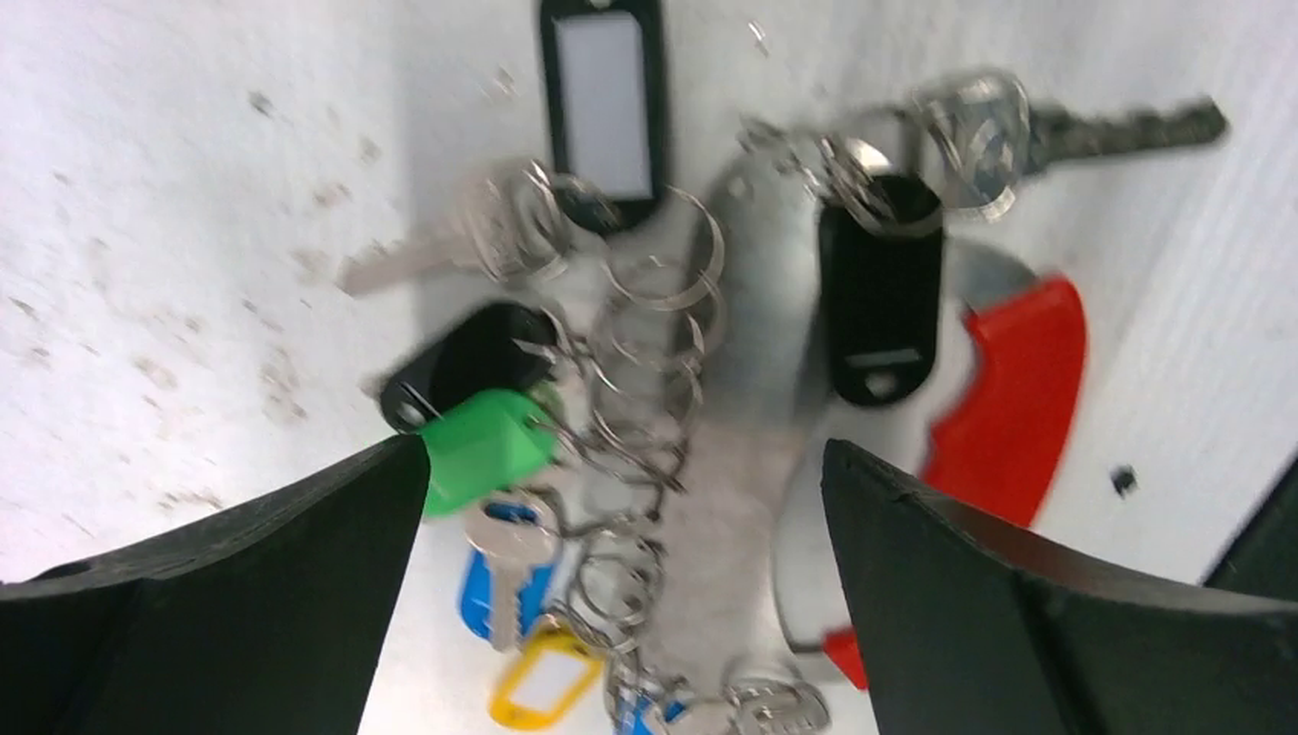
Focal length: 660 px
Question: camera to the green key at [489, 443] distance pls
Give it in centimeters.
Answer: I'd estimate 14.9 centimeters.

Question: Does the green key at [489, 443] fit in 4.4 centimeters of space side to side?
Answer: yes

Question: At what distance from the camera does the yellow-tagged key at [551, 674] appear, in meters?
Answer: That's 0.193 meters.

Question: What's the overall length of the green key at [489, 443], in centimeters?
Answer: It measures roughly 3.0 centimeters.

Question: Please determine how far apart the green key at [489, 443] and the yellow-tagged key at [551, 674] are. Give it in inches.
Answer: That's roughly 3.3 inches.

